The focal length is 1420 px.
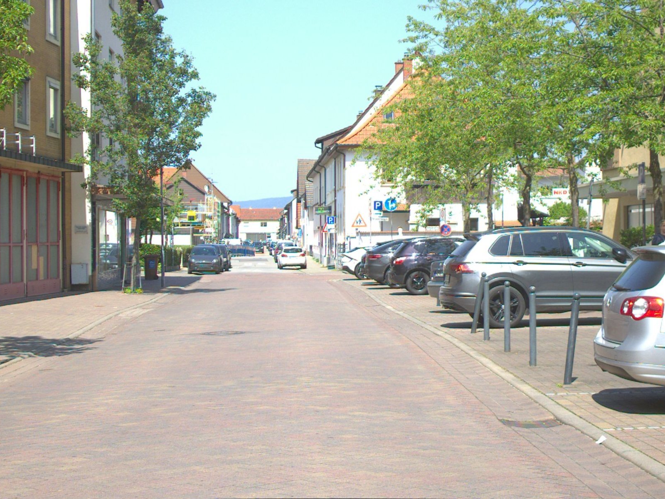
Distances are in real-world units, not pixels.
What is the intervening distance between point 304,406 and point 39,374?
575cm

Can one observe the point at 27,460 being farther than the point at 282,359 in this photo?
No

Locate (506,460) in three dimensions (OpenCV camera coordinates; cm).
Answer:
(125, 150, 1020)

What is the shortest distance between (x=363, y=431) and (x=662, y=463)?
8.76ft

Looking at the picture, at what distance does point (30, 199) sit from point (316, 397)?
25.7 meters

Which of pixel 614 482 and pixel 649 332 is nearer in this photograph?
pixel 614 482

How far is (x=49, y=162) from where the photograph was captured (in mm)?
38297

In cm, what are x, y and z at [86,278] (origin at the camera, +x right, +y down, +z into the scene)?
(-761, 89, 4404)

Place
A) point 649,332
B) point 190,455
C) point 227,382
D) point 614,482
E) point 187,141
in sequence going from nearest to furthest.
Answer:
point 614,482 < point 190,455 < point 649,332 < point 227,382 < point 187,141

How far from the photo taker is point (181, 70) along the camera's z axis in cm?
4312

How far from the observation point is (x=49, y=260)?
40.0 meters

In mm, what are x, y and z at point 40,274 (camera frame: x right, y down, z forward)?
(-8030, 671, 39122)

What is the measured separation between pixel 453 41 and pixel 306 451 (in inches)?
1375

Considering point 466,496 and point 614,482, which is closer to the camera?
point 466,496

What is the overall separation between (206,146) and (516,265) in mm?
21461

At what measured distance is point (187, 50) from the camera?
141 feet

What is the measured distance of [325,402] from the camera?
1368 cm

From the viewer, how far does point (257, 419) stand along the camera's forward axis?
12.3 metres

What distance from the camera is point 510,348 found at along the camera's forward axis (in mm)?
19360

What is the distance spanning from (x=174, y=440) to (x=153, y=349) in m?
10.5

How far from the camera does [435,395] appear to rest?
569 inches

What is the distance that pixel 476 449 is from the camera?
10.8m

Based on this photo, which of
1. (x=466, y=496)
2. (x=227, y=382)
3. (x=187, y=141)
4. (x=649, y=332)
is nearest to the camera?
(x=466, y=496)
